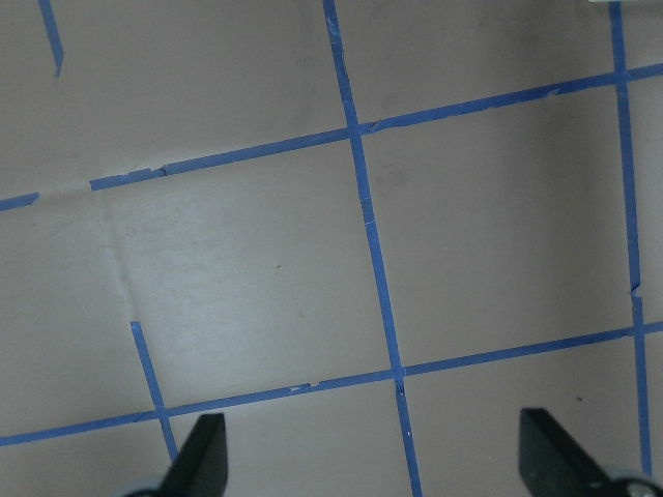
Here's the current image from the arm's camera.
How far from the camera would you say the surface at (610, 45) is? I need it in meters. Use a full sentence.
The surface at (610, 45) appears at a camera distance of 0.411 meters.
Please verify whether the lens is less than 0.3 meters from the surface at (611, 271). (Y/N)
N
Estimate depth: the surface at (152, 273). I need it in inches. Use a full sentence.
The estimated depth of the surface at (152, 273) from the camera is 18.3 inches.
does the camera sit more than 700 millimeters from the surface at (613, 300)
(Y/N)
N
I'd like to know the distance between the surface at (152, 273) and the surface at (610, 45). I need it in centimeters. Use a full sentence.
Taking depth into account, the surface at (152, 273) and the surface at (610, 45) are 46.1 centimeters apart.
